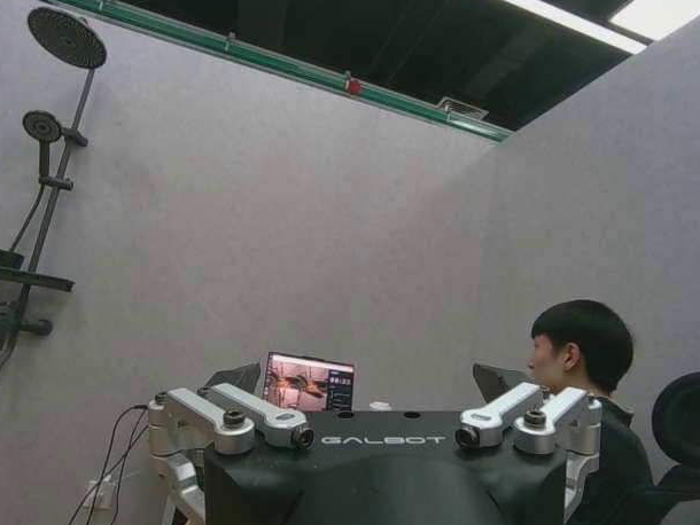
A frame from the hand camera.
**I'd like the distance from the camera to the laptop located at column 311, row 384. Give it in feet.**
Around 5.5 ft.

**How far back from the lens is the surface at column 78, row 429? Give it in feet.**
Around 5.3 ft.

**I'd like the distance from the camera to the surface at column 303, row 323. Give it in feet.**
Around 6.2 ft.

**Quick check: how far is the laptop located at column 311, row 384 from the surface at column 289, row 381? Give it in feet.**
Around 0.3 ft.

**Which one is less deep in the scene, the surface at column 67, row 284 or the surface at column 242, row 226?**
The surface at column 67, row 284.

